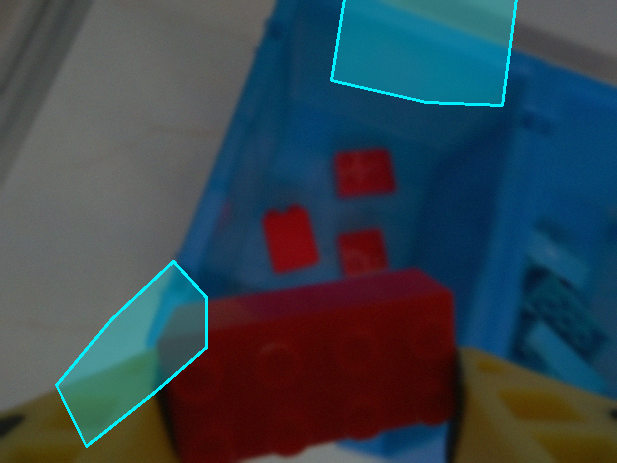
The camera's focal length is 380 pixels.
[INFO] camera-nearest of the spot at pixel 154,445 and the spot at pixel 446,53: The spot at pixel 154,445
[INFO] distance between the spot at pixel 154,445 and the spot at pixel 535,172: 0.206 metres
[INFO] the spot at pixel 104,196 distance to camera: 0.283 metres
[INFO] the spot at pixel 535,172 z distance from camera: 0.195 metres
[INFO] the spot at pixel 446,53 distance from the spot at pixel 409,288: 0.171 metres
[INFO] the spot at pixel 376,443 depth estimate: 0.223 metres
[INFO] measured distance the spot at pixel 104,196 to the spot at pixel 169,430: 0.254 metres
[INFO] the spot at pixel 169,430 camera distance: 0.072 metres
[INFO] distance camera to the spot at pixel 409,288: 0.084 metres
